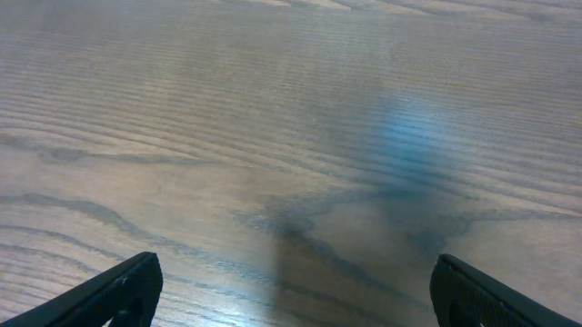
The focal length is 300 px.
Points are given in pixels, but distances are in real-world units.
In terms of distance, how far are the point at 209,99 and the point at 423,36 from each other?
19.6 centimetres

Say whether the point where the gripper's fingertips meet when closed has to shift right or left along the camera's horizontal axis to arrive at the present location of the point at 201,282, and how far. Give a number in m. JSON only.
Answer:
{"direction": "left", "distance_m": 0.058}

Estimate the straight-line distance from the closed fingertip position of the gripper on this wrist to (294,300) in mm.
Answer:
98

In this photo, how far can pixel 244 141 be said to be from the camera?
0.230 meters

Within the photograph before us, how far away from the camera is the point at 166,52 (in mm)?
277

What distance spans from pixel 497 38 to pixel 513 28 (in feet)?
0.064

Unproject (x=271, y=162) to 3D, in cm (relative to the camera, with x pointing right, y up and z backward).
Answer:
(-1.6, 0.2, -22.1)

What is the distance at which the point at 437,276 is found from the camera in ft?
0.301

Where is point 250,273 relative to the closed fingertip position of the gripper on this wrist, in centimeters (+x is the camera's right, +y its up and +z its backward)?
(-2.6, -3.6, -9.3)

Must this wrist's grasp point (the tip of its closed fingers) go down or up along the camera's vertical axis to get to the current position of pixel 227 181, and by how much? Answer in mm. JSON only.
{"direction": "up", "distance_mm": 21}

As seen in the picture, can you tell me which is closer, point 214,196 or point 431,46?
point 214,196

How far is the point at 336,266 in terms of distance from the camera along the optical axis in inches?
7.34

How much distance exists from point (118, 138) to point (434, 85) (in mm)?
260

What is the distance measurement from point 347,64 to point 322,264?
16.6cm

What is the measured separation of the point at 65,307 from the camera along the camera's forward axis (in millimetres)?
60

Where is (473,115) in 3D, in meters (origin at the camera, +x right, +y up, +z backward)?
(0.138, 0.037, -0.224)

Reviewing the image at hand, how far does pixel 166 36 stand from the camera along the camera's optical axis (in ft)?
0.938

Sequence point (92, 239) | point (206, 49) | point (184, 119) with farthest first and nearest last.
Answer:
1. point (206, 49)
2. point (184, 119)
3. point (92, 239)

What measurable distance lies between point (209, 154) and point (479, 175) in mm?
196

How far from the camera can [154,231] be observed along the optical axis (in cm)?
20.5

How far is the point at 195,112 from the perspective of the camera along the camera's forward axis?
24.5 cm

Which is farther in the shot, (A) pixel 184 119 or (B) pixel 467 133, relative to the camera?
(A) pixel 184 119

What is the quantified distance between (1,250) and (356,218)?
24.9 centimetres

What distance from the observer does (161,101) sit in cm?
25.2

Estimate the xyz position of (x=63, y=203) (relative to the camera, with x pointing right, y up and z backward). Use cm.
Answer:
(-17.2, -3.0, -21.8)

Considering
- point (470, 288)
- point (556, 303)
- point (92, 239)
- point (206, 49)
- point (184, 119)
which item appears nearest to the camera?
point (470, 288)

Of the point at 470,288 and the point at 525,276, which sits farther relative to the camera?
the point at 525,276
